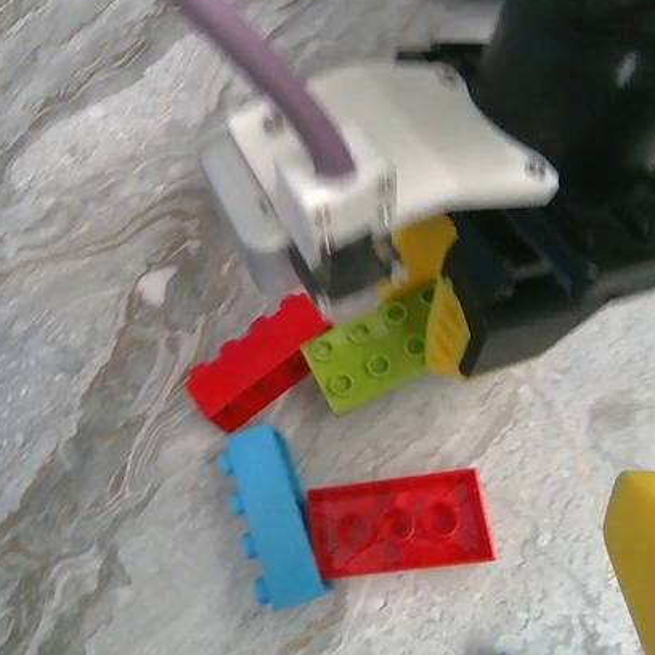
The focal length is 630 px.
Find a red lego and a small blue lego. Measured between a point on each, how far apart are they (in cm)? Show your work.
Red lego: pixel (405, 524), depth ≈ 23.0 cm
Small blue lego: pixel (259, 463), depth ≈ 23.8 cm
Offset across the image ≈ 5.7 cm
Depth offset = 23.8 - 23.0 = 0.8 cm
Distance = sqrt(offset across the image^2 + depth offset^2) = sqrt(5.7^2 + 0.8^2) = 5.8 cm
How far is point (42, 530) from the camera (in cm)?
27.6
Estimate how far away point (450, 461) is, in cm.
25.5
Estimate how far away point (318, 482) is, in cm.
26.1
